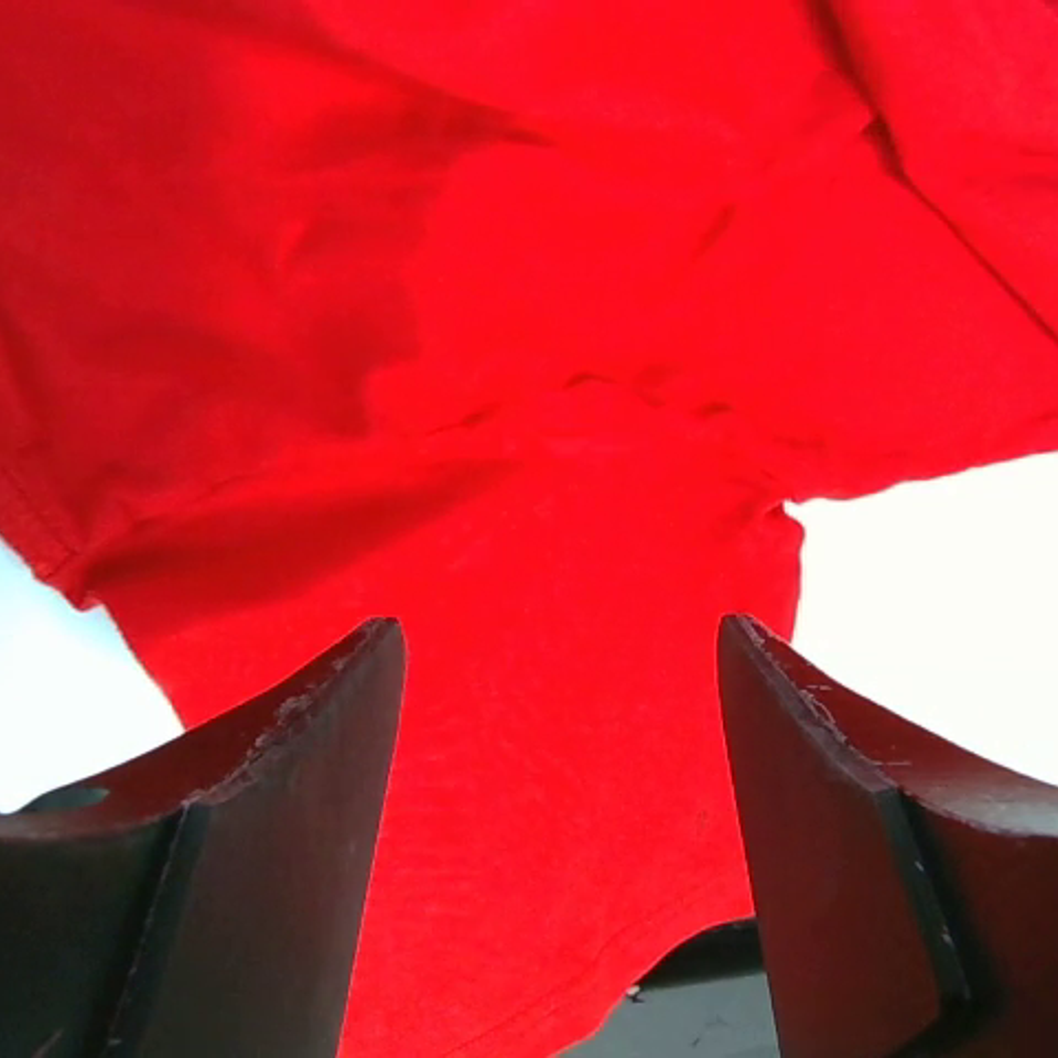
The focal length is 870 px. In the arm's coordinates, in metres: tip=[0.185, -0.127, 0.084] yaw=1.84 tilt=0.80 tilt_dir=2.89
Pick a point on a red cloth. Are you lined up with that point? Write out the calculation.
Red cloth: pixel (303, 318)
Going straight down, the gripper lands at: (408, 536)
Gap right in the image ≈ -0.022 m
Gap up in the image ≈ 0.054 m
Image right, in the arm's axes = (cos(yaw), sin(yaw)) = (cos(1.84), sin(1.84)) = (-0.266, 0.964)
Image up, in the arm's axes = (-sin(yaw), cos(yaw)) = (-0.964, -0.266)
Move = gap right · image right + gap up · image up = -0.022 · (-0.266, 0.964) + 0.054 · (-0.964, -0.266) = (-0.046, -0.036) m
New position = tip + move = (0.185, -0.127) + (-0.046, -0.036) = (0.139, -0.163) m
Length of the move = √((-0.046)² + (-0.036)²) = 0.058 m
Lined up (within 0.02 m)? 0.058 ≥ 0.02, so no
